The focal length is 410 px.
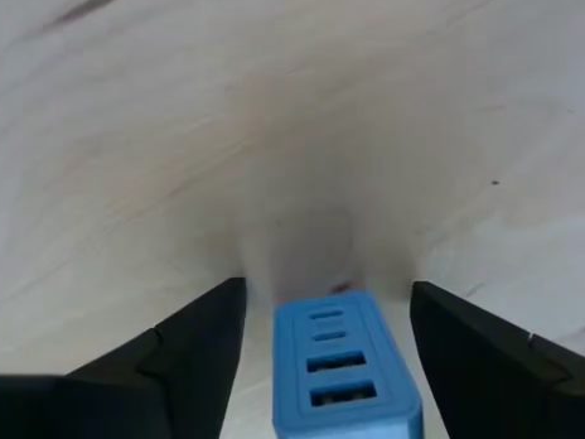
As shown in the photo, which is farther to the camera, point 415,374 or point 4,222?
point 415,374

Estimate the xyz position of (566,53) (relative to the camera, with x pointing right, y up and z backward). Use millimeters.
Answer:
(63, 38, -94)

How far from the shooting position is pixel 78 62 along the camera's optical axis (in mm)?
89

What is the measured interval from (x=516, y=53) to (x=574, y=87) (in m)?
0.02

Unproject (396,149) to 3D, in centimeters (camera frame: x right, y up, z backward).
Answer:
(2.5, 1.7, -9.9)

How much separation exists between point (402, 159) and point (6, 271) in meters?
0.10

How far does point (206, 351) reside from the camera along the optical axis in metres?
0.07

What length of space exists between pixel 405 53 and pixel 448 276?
0.192ft

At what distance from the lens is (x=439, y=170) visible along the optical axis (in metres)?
0.10

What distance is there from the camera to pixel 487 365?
0.07m

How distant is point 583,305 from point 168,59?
0.13 m

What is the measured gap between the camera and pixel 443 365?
8.7 cm

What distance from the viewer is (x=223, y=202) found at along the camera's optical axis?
0.10 m

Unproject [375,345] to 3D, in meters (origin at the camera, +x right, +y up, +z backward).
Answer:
(0.017, -0.025, -0.081)

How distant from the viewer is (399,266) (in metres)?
0.11

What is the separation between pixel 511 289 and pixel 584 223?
0.99 inches

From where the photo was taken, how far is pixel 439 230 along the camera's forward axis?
0.349 ft

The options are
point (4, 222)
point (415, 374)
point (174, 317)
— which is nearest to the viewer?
point (174, 317)

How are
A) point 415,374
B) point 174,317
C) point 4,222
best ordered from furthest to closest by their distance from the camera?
1. point 415,374
2. point 4,222
3. point 174,317

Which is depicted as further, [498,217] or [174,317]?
[498,217]

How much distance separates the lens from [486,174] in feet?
0.34

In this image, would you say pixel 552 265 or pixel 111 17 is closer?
pixel 111 17
